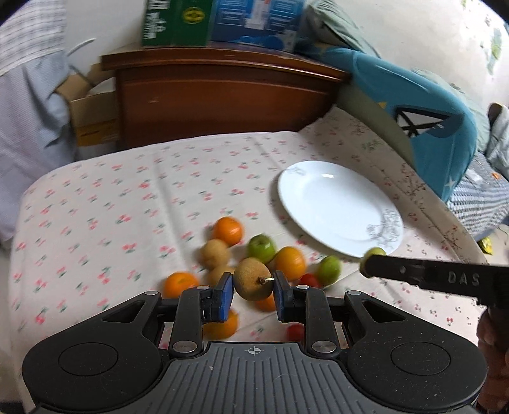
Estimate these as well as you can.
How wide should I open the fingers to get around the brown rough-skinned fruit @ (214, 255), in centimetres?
2.9 centimetres.
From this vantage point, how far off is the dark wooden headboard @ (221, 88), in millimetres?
386 millimetres.
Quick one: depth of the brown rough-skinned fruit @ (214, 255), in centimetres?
22.2 centimetres.
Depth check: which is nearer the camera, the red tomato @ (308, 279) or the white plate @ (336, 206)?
The red tomato.
